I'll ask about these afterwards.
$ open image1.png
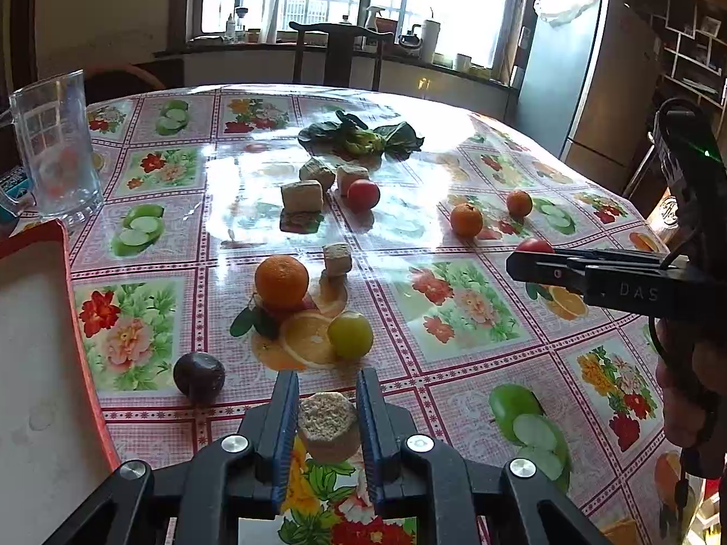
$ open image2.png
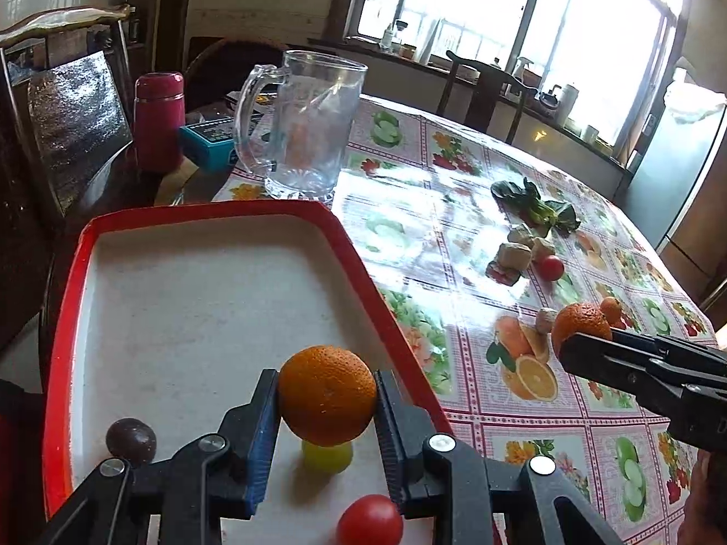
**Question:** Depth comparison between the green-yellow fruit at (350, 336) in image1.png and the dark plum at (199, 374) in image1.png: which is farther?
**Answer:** The green-yellow fruit

